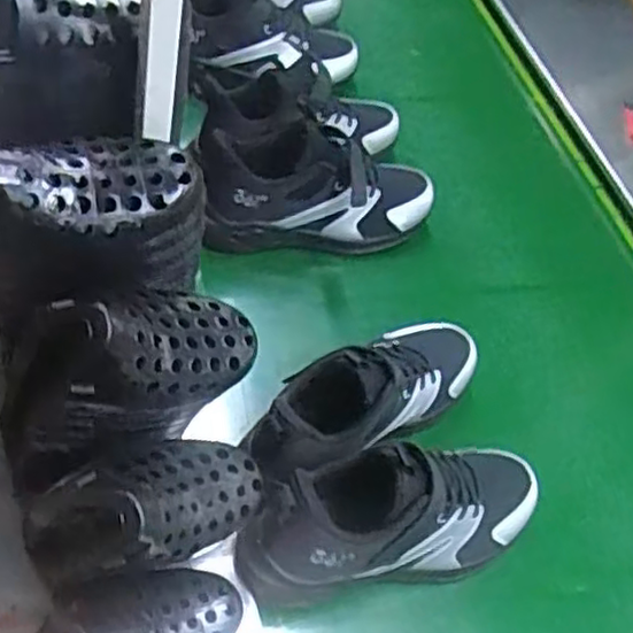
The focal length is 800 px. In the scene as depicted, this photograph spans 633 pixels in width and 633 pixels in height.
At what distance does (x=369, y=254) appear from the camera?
0.886 meters

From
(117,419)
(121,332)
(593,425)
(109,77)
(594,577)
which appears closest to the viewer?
(121,332)

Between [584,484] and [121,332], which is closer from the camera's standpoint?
[121,332]

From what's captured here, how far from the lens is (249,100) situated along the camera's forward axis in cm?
86.3

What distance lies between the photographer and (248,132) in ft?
2.737

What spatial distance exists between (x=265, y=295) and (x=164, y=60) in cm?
32.6

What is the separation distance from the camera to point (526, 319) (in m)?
0.886

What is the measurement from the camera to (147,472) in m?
0.472

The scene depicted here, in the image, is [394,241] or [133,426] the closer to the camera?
[133,426]

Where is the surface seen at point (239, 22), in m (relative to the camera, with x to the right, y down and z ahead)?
(-0.096, -0.355, 0.993)

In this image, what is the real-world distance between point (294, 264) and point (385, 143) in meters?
0.211

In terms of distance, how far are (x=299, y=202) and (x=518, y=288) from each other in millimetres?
271

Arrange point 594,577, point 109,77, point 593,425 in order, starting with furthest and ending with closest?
point 593,425, point 594,577, point 109,77

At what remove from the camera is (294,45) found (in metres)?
0.987

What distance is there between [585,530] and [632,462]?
0.108 meters

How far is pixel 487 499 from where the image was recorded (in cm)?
67.6

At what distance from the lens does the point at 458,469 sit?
2.133 feet

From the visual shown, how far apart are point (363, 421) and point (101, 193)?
27.9 cm

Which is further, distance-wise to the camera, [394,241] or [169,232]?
[394,241]

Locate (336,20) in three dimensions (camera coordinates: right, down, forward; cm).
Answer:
(2.3, -39.9, 112.4)

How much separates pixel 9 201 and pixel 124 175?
0.074m

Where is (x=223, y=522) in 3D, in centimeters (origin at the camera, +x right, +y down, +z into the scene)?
(-6.0, 13.2, 50.0)

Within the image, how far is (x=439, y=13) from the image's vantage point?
1.161m
